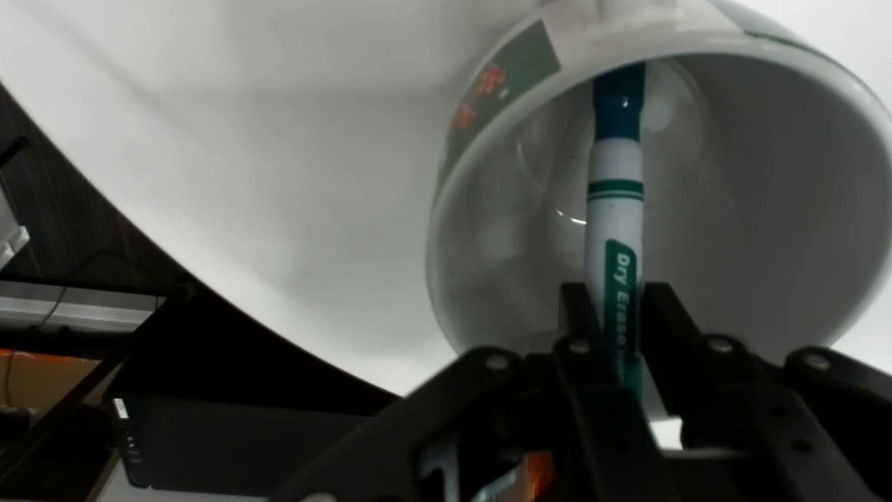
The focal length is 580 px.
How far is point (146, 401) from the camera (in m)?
0.732
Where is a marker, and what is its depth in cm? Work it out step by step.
Position in the image: (614, 163)
Opposite edges: (586, 234), (642, 234)
Size in the image = 642 - 586 = 56 px
Physical size ≈ 1.7 cm
Distance = focal length × physical size / size in the image = 580 × 1.7 / 56 = 17.6 cm
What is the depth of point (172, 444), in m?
0.787
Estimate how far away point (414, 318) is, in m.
0.281
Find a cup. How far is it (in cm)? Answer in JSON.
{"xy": [797, 186], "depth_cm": 17.3}
